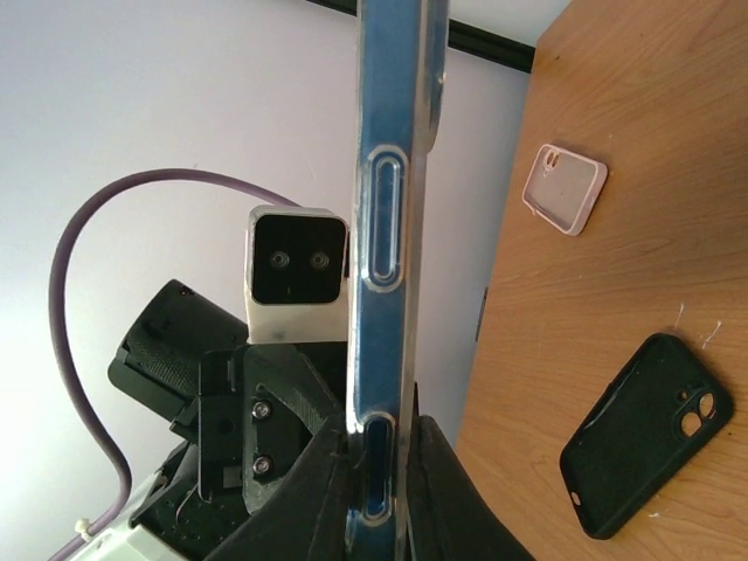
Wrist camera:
Prompt: Which half of the photo, right or left, would you crop off to keep the pink phone case at (565, 181)?
1: right 2: left
Response: 2

Prompt: If the image were mistakenly rotated 180 degrees, which side of centre would the black phone case at (629, 444) land on, right or left?
1: right 2: left
Response: 2

Prompt: With col = 1 - int(2 * x / width), which index would the pink phone case at (565, 181) get, column 0 or column 1?
1: column 0 2: column 1
Response: 1

